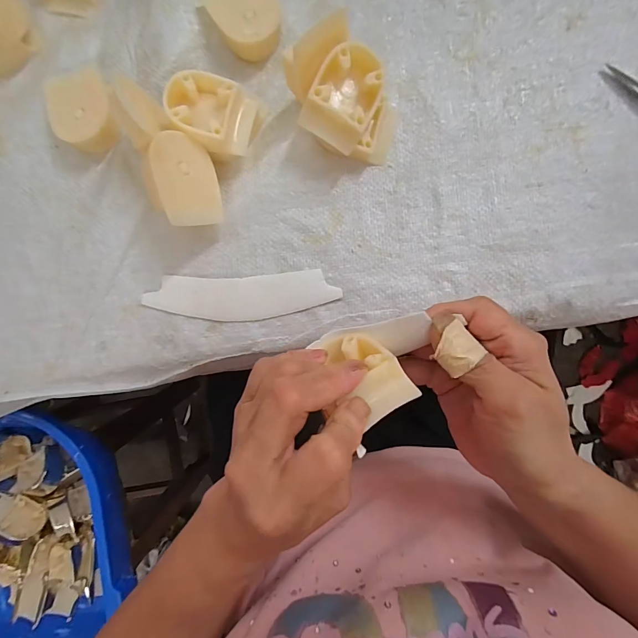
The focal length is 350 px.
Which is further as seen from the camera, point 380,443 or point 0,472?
point 0,472

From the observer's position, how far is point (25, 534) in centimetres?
45.3

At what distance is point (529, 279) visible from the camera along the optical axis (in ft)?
0.913

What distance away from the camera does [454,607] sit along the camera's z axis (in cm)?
18.5

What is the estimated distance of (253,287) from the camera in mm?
289

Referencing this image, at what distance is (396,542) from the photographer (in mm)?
237

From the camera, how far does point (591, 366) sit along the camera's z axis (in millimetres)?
961

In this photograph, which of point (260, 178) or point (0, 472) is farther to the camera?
point (0, 472)

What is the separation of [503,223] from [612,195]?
86mm

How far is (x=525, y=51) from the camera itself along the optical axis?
0.282m

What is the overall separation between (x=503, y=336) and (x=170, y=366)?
0.249 m

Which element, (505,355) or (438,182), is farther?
(438,182)

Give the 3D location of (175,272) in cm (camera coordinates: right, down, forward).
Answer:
(-11.8, -3.8, 29.1)

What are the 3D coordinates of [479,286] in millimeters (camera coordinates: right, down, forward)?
(127, -26, 281)

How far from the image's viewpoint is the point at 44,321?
293mm

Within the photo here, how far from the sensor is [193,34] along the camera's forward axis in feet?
0.937

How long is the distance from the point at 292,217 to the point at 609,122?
0.846 ft

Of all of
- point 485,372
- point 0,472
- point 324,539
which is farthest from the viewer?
point 0,472

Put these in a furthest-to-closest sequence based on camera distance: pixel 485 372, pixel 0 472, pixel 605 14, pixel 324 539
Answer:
1. pixel 0 472
2. pixel 605 14
3. pixel 324 539
4. pixel 485 372

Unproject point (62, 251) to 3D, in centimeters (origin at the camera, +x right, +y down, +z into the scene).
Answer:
(-21.2, -5.6, 29.3)

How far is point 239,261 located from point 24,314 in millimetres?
185

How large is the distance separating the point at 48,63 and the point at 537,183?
0.413 m

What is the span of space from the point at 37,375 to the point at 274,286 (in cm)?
21.2
